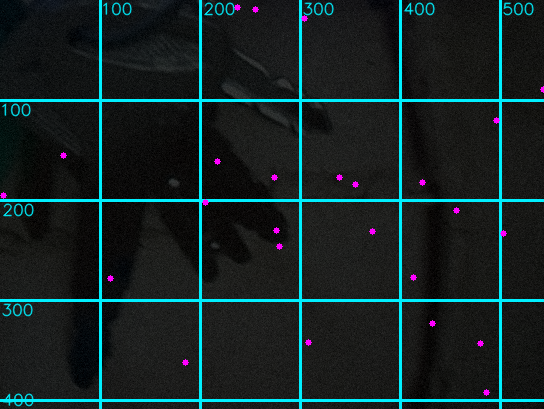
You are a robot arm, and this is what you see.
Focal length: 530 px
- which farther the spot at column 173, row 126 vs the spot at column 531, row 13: The spot at column 531, row 13.
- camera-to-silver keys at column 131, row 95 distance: 6 cm.
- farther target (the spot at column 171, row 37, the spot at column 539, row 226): The spot at column 539, row 226.
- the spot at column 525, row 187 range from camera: 9 cm.
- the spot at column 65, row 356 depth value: 8 cm.
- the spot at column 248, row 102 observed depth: 8 cm.
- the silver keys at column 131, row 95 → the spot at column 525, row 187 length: 7 cm.
